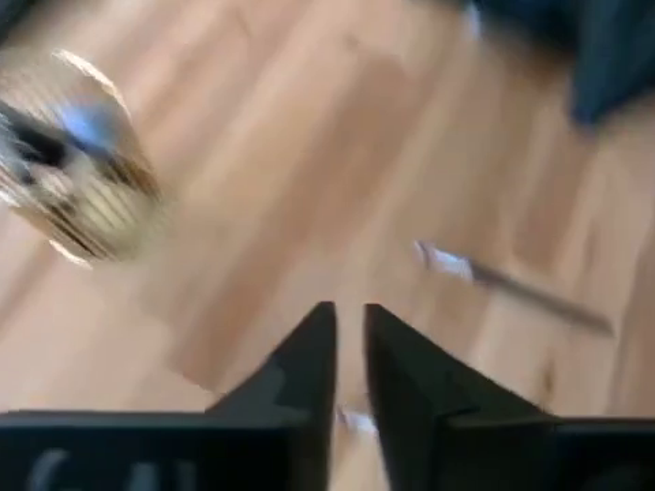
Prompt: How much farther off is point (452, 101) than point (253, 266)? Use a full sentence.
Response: Relative to the camera, point (452, 101) is deeper than point (253, 266) by 6.0 cm.

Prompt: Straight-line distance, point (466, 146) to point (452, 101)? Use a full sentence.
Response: The distance of point (466, 146) from point (452, 101) is about 4.1 cm.

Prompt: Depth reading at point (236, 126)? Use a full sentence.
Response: The camera sees point (236, 126) at a depth of 32.6 cm.

